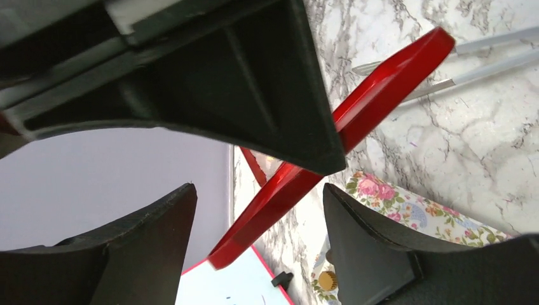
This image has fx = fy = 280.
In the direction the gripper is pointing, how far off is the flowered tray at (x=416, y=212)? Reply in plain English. Along where the gripper points, the separation between its tips and the flowered tray at (x=416, y=212) is 9.4 centimetres.
